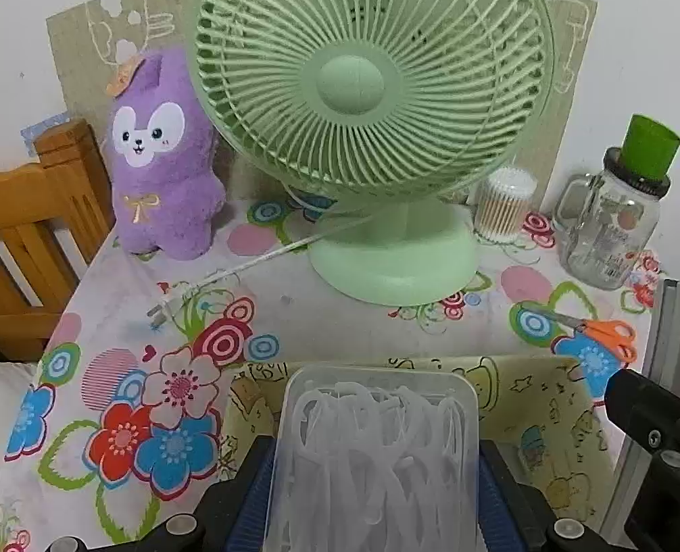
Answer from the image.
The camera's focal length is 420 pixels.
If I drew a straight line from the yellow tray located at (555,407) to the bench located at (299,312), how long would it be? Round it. 23 centimetres
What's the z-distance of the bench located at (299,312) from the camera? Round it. 37 centimetres
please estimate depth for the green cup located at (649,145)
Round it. 28 centimetres
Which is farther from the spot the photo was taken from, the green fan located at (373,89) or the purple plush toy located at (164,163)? the purple plush toy
